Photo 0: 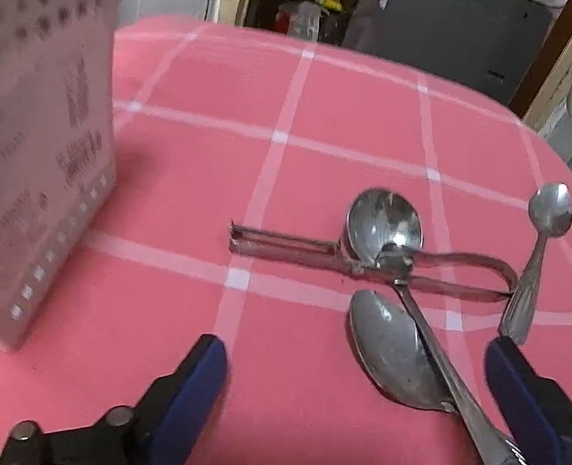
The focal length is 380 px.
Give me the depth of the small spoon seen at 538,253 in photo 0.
roughly 19.6 centimeters

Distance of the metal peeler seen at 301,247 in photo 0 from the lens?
roughly 17.3 centimeters

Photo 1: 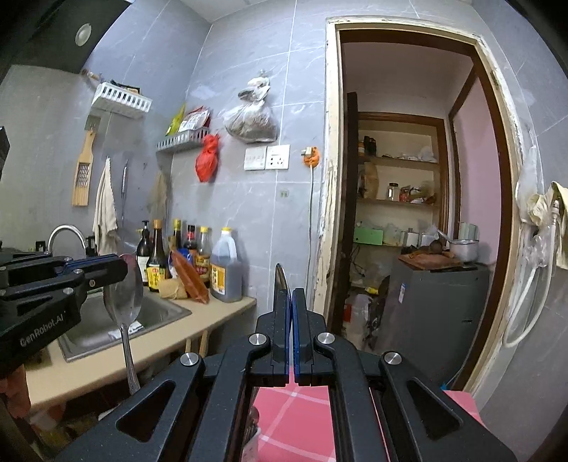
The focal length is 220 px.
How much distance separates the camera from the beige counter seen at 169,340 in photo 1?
roughly 42.7 centimeters

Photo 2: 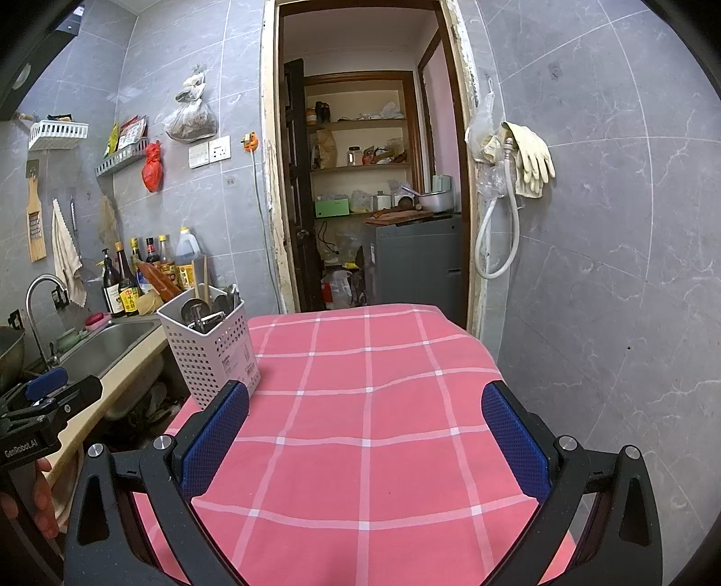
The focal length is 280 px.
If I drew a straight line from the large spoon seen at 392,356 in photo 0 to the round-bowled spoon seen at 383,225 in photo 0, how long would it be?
roughly 6.5 centimeters

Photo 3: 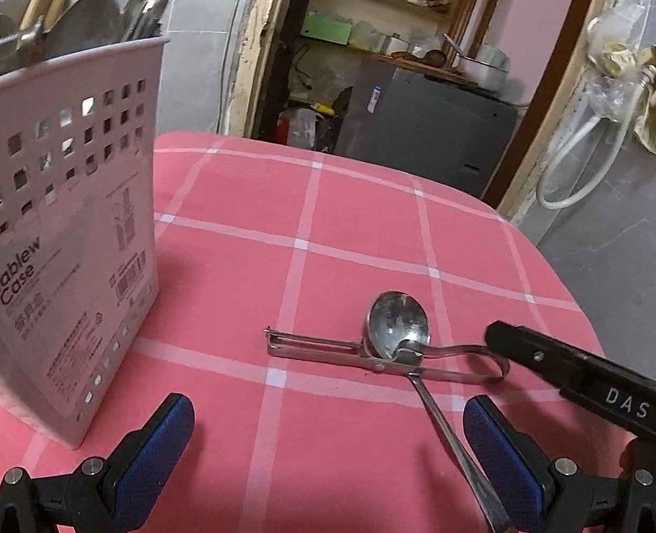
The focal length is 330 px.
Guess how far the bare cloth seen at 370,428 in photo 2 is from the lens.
roughly 30.7 centimeters

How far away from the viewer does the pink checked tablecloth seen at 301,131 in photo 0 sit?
roughly 23.4 centimeters

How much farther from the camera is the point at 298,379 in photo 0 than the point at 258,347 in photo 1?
5.7 centimeters

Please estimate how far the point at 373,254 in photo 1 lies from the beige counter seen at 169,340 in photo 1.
roughly 171.6 centimeters

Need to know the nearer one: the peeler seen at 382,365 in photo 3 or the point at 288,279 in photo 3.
the peeler seen at 382,365 in photo 3

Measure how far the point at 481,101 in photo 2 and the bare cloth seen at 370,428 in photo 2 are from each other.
roughly 104.8 centimeters

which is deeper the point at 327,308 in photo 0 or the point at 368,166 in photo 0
the point at 368,166 in photo 0

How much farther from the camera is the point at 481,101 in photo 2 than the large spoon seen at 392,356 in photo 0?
58.6 centimeters

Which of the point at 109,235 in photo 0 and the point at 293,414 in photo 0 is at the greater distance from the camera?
the point at 109,235 in photo 0

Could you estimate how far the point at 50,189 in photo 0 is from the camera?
roughly 12.1 centimeters

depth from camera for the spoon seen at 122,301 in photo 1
roughly 13.2 centimeters

